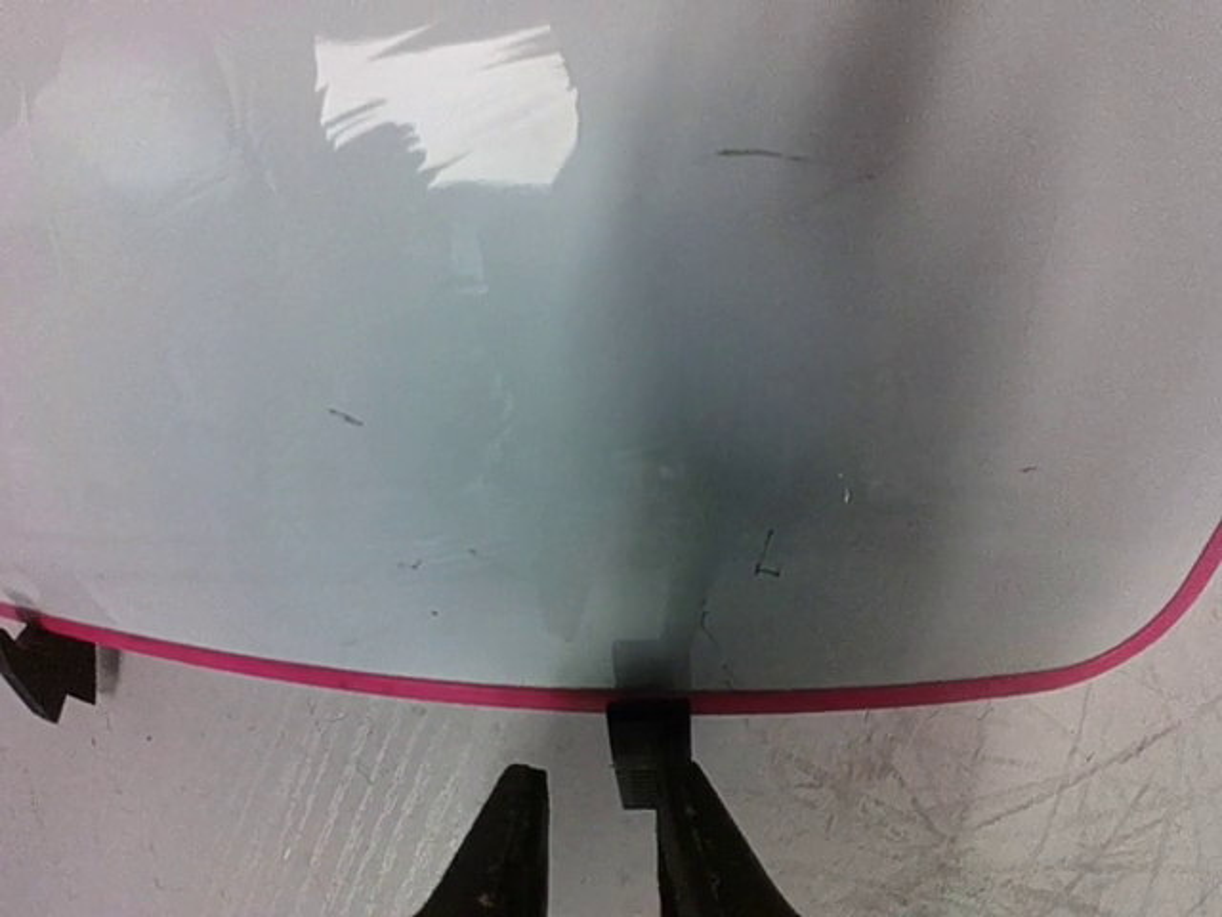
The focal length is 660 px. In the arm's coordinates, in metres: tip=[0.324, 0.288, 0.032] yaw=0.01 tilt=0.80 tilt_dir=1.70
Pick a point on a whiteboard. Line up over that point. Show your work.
Whiteboard: at (573, 383)
Where the gripper would land: (617, 778)
Offset right in the image: about 0.000 m
Offset up in the image: about 0.049 m
Image right, in the arm's axes = (cos(yaw), sin(yaw)) = (cos(0.01), sin(0.01)) = (1.000, 0.010)
Image up, in the arm's axes = (-sin(yaw), cos(yaw)) = (-0.010, 1.000)
Move = offset right * image right + offset up * image up = 0.000 * (1.000, 0.010) + 0.049 * (-0.010, 1.000) = (0.000, 0.049) m
Target = tip + move = (0.324, 0.288) + (0.000, 0.049) = (0.324, 0.337) m
Distance to move = sqrt(0.000^2 + 0.049^2) = 0.049 m
Lined up already (within 0.02 m)? 0.049 >= 0.02, so no
